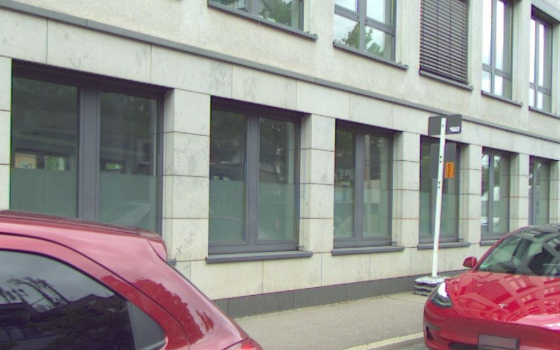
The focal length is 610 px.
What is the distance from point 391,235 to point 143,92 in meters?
5.92

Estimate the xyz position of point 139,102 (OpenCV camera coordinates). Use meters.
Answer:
(-2.22, -1.11, 9.52)

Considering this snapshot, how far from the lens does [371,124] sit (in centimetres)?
1076

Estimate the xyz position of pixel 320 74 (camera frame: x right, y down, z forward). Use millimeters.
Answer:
(563, -1445, 9505)

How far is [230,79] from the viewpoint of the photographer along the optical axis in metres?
7.97

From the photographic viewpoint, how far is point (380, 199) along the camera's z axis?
36.6ft

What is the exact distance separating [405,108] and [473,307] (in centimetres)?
577

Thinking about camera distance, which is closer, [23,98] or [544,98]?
[23,98]

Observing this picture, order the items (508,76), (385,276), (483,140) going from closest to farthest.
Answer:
(385,276) < (483,140) < (508,76)

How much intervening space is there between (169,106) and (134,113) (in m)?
3.45

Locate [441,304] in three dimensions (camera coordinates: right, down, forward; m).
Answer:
(1.59, 1.27, 6.49)

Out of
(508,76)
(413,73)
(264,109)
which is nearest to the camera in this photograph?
(264,109)

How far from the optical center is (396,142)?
11517 mm

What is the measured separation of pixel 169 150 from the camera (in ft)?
23.9

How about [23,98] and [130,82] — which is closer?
[130,82]

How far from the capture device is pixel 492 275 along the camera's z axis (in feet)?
22.3

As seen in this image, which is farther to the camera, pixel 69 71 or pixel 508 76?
pixel 508 76

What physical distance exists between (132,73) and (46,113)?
3.77 meters

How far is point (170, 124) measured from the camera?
7.30 meters

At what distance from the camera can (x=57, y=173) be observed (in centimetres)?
618

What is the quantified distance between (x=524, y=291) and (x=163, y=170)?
156 inches

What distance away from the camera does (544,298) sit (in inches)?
236

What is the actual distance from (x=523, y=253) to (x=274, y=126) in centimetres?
559
